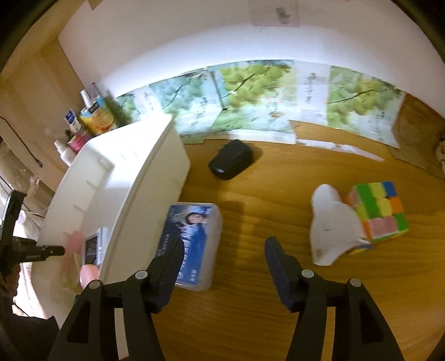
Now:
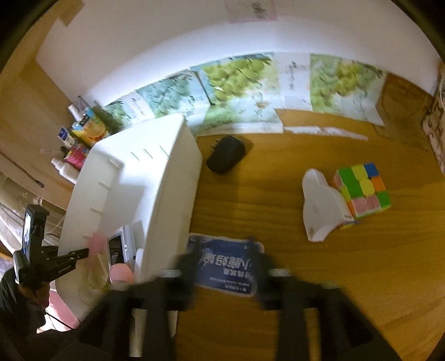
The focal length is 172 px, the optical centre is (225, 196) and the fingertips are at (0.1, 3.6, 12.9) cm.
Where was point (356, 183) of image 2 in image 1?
[373, 201]
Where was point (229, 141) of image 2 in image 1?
[236, 146]
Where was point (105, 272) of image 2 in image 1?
[78, 272]
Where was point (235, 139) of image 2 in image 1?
[244, 144]
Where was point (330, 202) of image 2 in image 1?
[343, 220]
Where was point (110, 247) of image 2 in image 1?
[87, 247]
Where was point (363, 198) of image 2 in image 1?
[380, 219]
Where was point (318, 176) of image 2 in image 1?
[332, 192]
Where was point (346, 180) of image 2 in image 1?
[363, 197]
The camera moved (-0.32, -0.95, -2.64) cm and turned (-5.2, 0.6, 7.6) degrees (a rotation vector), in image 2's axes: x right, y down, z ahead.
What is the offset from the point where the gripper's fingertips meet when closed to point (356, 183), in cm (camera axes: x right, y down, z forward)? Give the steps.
Match in image 1: (373, 201)
Lens distortion: noticeable, but triangulation still works here
Without the rotation = (373, 201) rotated by (5.2, -0.6, -7.6) degrees = (369, 166)
Shift in y = 166 − 183 = -17 px
Pixels from centre = 166 − 196 = -30 px
Depth = (focal length × move down − pixels from centre × move ahead) ÷ shift = (172 × (-0.95) − (-30) × (-2.64)) ÷ (-17) = (-163.4 − 79.2) ÷ (-17) = -242.6 ÷ (-17) = 14.3 cm
Right of the camera ≈ 13.8 cm
Down from the camera ≈ -1.4 cm
Offset = (right, down, depth) − fingertips = (13.8, -1.4, 14.3) − (0.1, 3.6, 12.9) = (13.7, -5.0, 1.4) cm
Between the fingers? no
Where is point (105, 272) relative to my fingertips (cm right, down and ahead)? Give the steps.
Match in image 1: (78, 272)
Lens distortion: too large to triangulate
Depth ≈ 21.4 cm
Right of the camera ≈ -20.0 cm
Down from the camera ≈ 12.7 cm
Offset = (right, down, depth) − fingertips = (-20.0, 12.7, 21.4) − (0.1, 3.6, 12.9) = (-20.1, 9.1, 8.5) cm
Between the fingers? no
